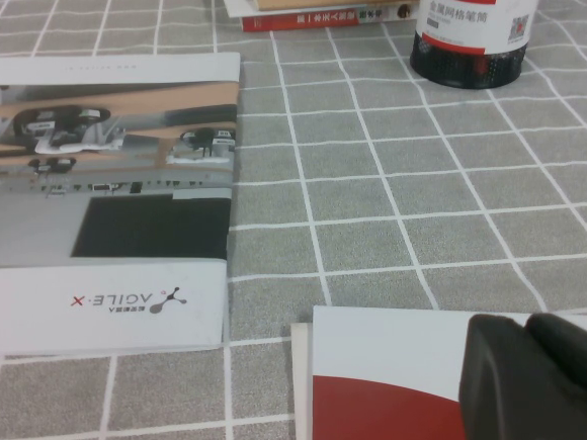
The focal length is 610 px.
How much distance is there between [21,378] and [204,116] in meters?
0.214

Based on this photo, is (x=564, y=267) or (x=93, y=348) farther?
(x=564, y=267)

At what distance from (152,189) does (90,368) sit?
12.2cm

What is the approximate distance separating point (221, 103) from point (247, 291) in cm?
17.6

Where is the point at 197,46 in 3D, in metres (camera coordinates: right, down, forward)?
(-0.077, -0.141, 0.499)

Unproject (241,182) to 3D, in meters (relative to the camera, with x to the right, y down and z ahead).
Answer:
(-0.031, -0.022, 0.362)

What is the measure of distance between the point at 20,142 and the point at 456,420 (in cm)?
30.9

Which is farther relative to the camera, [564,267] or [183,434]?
[564,267]

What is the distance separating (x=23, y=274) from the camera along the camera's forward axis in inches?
11.86

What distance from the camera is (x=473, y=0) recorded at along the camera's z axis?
1.350 feet

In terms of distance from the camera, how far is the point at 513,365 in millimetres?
91

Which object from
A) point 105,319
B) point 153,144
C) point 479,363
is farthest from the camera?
point 153,144

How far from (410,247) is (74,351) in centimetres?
17.1

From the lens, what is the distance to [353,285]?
0.298m

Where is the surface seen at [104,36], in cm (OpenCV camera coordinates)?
(-15.8, -15.4, 51.7)

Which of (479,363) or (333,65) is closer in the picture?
(479,363)

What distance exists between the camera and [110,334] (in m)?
0.274

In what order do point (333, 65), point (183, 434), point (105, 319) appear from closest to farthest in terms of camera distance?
point (183, 434), point (105, 319), point (333, 65)

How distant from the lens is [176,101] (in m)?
0.429

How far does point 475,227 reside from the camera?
1.089 feet

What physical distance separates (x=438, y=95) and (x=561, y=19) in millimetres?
179

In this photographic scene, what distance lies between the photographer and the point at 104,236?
32.2cm

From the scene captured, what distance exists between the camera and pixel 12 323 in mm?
279
